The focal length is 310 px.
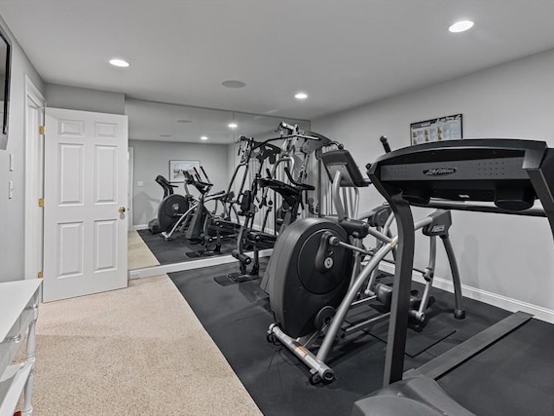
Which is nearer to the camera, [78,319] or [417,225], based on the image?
[417,225]

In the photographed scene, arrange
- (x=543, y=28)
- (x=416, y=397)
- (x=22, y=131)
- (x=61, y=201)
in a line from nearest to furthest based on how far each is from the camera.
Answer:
(x=416, y=397), (x=543, y=28), (x=22, y=131), (x=61, y=201)

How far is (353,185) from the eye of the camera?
2.50 metres

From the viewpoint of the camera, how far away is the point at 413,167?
45.1 inches

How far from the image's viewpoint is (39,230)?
11.2ft

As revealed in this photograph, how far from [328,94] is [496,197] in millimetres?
3307

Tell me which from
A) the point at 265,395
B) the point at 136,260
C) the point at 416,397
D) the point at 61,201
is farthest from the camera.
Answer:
the point at 136,260

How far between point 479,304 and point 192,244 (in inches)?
164

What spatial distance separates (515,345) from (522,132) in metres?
1.91

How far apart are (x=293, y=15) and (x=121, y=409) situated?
2.66m

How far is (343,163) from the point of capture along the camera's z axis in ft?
7.83

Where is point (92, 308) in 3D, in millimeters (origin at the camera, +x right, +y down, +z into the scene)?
(-1896, 1032, 3246)

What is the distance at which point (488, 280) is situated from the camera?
10.3 ft

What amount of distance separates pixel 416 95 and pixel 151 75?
3.09 meters

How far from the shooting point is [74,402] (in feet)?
6.04

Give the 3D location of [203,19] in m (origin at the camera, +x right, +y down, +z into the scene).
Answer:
(-0.51, -1.32, 2.18)

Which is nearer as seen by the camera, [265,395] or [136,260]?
[265,395]

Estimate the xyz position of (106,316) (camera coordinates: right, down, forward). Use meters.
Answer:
(-1.64, 1.05, 3.05)

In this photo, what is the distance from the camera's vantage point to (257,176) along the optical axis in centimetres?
381

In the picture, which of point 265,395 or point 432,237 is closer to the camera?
point 265,395

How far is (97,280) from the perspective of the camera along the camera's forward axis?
3683 millimetres

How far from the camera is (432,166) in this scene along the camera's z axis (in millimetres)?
1075

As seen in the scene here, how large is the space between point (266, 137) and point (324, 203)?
1.56 meters
